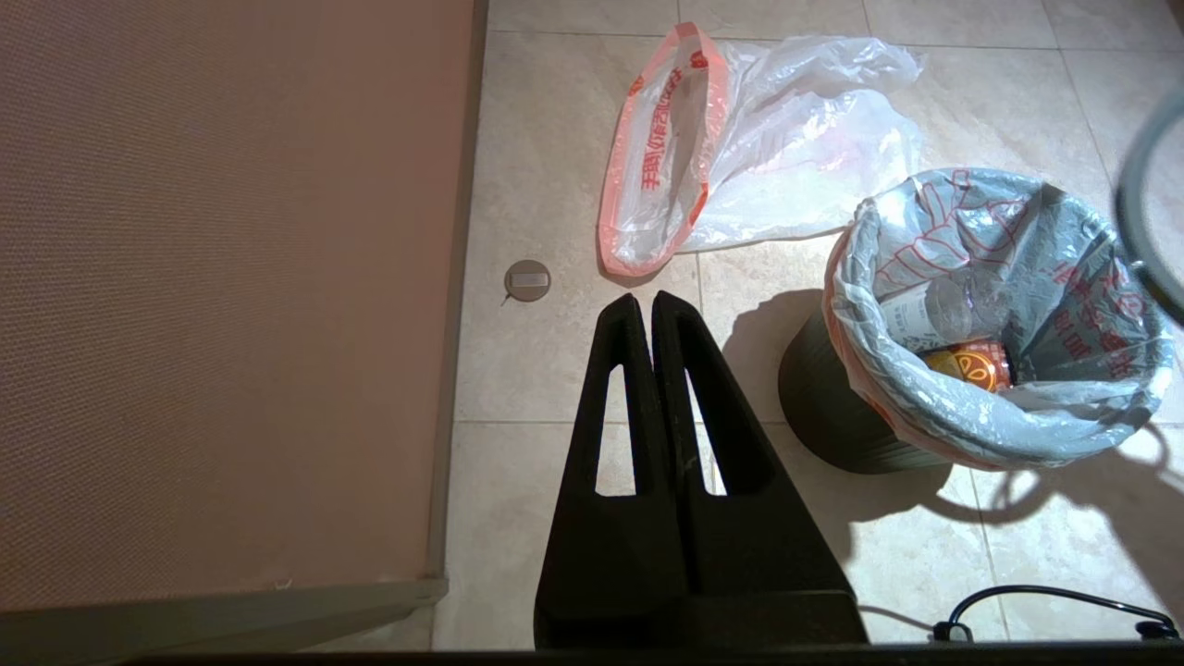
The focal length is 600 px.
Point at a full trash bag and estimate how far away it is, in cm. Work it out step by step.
Location: (980, 408)
Endpoints: (904, 180), (1076, 460)
Apparent size = √((1076 - 904)² + (460 - 180)²) = 329 px
True size ≈ 24.6 cm
Distance from the camera = focal length × true size / apparent size = 600 × 24.6 / 329 = 44.9 cm
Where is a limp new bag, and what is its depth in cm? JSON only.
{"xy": [787, 138], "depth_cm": 84.1}
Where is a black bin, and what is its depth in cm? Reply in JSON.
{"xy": [823, 408], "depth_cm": 62.3}
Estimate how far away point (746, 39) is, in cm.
97.0
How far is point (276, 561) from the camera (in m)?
0.336
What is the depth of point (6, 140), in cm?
19.0
